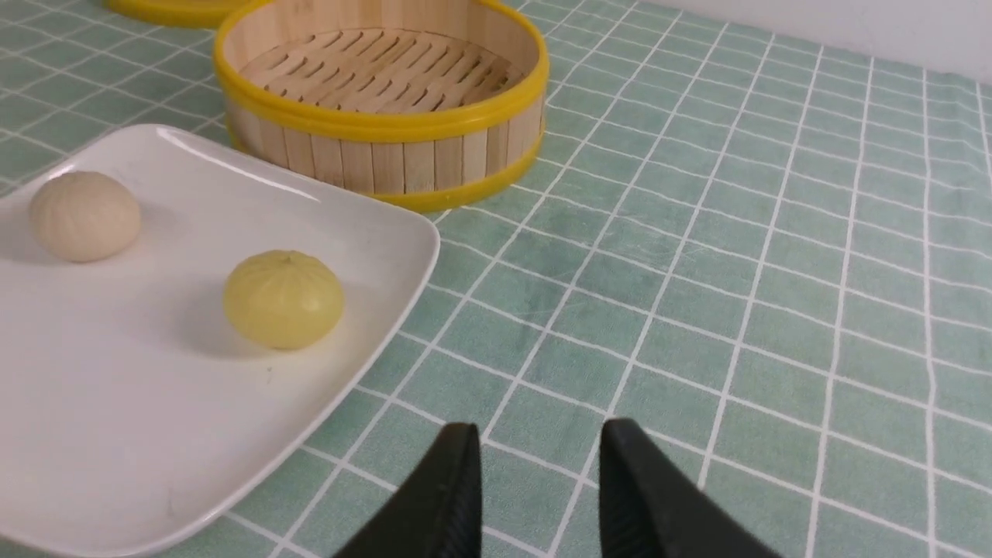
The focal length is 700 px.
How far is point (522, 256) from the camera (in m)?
0.424
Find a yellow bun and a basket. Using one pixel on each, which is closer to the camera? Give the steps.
Yellow bun: at (284, 299), depth ≈ 32.7 cm
Basket: at (387, 158), depth ≈ 41.7 cm
Depths: 32.7 < 41.7
Closer to the camera: yellow bun
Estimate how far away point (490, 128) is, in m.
0.435
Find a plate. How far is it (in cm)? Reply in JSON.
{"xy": [155, 434], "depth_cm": 30.9}
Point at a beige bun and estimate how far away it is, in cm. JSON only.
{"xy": [84, 215], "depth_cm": 36.7}
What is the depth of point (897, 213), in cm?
48.7
